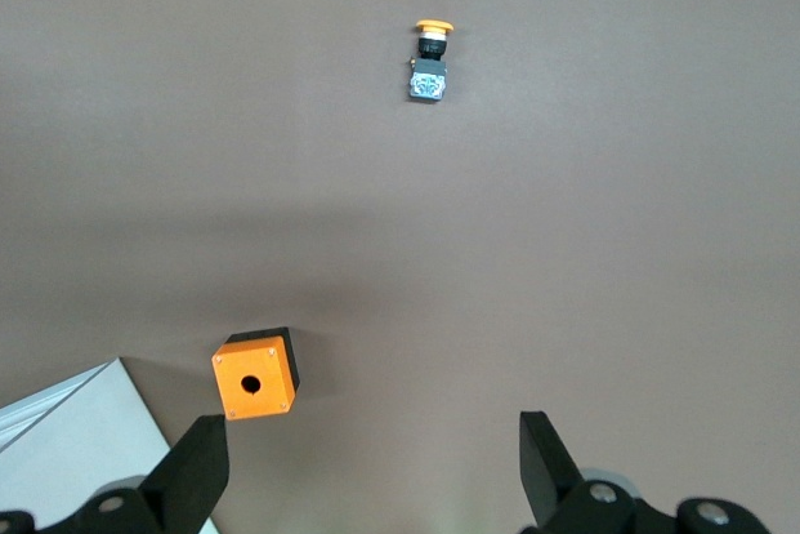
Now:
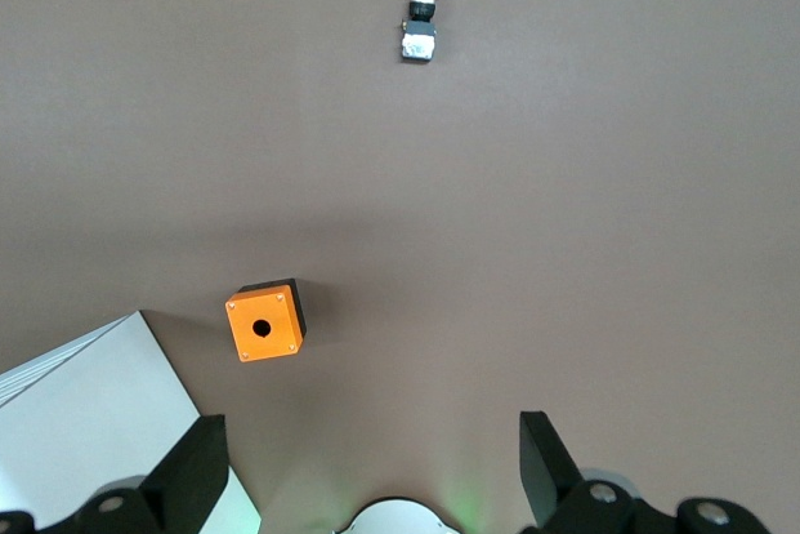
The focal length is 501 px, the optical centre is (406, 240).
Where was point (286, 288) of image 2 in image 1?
[279, 340]
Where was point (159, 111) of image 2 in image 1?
[146, 146]
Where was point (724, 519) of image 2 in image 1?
on the gripper
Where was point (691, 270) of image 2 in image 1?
[712, 326]
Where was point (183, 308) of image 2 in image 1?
[167, 357]
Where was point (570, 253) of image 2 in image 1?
[584, 306]
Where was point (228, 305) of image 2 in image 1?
[215, 358]
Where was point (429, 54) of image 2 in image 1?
[439, 94]
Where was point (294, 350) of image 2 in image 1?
[285, 408]
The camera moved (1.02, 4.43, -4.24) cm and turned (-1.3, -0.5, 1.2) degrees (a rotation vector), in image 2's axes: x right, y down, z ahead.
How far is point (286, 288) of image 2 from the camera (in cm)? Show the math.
Same point in image 1: (279, 340)
Lens distortion: small
Without the rotation = (279, 340) rotated by (1.3, 0.5, -1.2) degrees = (286, 331)
Parallax in y = 331 − 288 = 43 px
Pixels from centre = 331 − 240 = 91 px
Depth = (focal length × move down − pixels from centre × move ahead) ÷ parallax = (501 × 4.43 − 91 × (-4.24)) ÷ 43 = (2219.43 − (-385.84)) ÷ 43 = 2605.27 ÷ 43 = 60.6 cm
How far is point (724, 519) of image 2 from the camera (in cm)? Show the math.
Same point in image 1: it moves with the camera, so can't triangulate
Estimated depth ≈ 9.3 cm
